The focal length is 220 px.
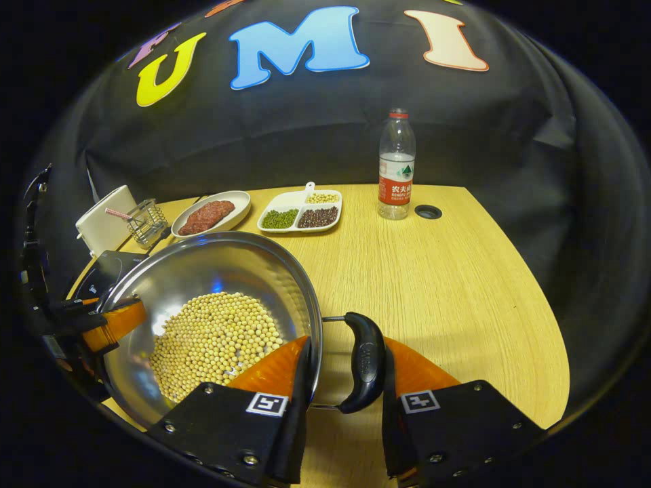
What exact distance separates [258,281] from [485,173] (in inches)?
22.08

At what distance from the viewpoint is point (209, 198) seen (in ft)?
1.698

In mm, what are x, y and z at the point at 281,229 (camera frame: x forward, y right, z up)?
(375, -78, 29)

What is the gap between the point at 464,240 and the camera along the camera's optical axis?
0.301m

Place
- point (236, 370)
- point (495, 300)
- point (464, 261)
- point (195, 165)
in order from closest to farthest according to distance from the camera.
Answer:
point (236, 370)
point (495, 300)
point (464, 261)
point (195, 165)

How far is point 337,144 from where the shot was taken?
0.458m

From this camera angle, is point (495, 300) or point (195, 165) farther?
point (195, 165)

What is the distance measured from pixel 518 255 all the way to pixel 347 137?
44.2 cm

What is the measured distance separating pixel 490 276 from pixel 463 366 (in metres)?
0.151

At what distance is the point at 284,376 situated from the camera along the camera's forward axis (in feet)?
0.290

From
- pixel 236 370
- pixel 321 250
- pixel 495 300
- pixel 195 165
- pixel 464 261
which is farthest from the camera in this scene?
pixel 195 165

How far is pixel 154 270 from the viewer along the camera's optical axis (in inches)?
8.67

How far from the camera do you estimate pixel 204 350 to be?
0.181 metres

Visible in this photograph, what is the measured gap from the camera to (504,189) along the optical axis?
1.333 feet

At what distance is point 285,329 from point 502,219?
61.1cm

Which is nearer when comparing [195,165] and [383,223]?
[383,223]

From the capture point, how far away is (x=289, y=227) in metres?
0.379

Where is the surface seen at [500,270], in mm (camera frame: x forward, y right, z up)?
(236, 250, -42)

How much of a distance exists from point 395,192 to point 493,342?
294mm

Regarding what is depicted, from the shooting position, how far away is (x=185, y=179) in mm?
580

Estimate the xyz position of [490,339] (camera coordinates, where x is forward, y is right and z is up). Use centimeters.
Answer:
(16.4, 17.9, -11.9)

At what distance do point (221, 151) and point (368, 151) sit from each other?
15.56 inches

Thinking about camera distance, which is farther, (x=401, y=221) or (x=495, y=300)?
(x=401, y=221)
